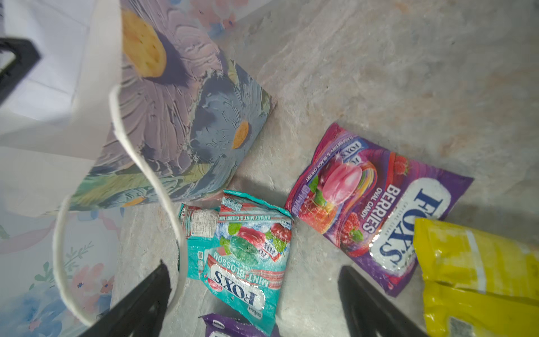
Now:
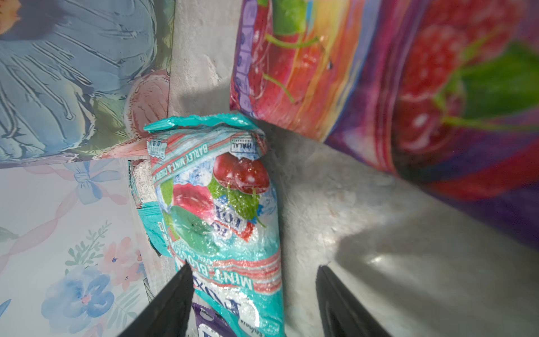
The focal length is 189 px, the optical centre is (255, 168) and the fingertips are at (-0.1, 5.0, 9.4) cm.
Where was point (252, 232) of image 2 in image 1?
[279, 258]
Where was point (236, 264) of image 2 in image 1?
[263, 272]
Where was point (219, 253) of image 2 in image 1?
[256, 265]
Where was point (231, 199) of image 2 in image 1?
[274, 241]
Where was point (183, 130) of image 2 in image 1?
[252, 202]
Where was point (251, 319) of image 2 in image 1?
[259, 304]
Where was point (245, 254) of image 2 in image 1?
[270, 267]
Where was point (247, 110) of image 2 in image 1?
[294, 213]
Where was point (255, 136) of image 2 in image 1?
[292, 221]
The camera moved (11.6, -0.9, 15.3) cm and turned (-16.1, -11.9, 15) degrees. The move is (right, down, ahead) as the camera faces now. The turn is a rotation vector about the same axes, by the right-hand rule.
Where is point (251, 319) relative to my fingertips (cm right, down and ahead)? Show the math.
In image 1: (259, 304)
Lens distortion: small
Without the rotation = (259, 304) rotated by (16.1, 11.9, -15) degrees = (321, 230)
Disparity in y = 230 - 319 = -89 px
Pixels from centre = 230 - 168 = 62 px
Depth = (focal length * move down - pixels from centre * move ahead) / disparity = (189 * (-0.9) - 62 * 15.3) / (-89) = (-170.1 - 948.6) / (-89) = -1118.7 / (-89) = 12.6 cm
Right of the camera: about -0.3 cm
Down from the camera: about 9.4 cm
Offset = (right, down, depth) - fingertips = (-0.3, 9.4, 12.6) - (-0.1, 5.0, 9.4) = (-0.2, 4.4, 3.2) cm
Between the fingers? no
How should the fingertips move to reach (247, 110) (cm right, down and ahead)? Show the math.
In image 1: (294, 213)
Lens distortion: small
Without the rotation = (294, 213) rotated by (16.1, 11.9, -15) degrees = (340, 143)
Disparity in x = 340 - 247 = 93 px
Pixels from centre = 340 - 255 = 85 px
Depth = (focal length * move right - pixels from centre * move ahead) / disparity = (189 * 11.6 - 85 * 15.3) / 93 = (2192.4 - 1300.5) / 93 = 891.9 / 93 = 9.6 cm
Right of the camera = (x - centre x) * depth / focal length = (247 - 255) * 9.6 / 189 = -0.4 cm
Down from the camera = (y - centre y) * depth / focal length = (110 - 168) * 9.6 / 189 = -2.9 cm
Offset = (right, down, depth) - fingertips = (-0.4, -2.9, 9.6) - (-0.1, 5.0, 9.4) = (-0.3, -7.9, 0.2) cm
Between the fingers? no
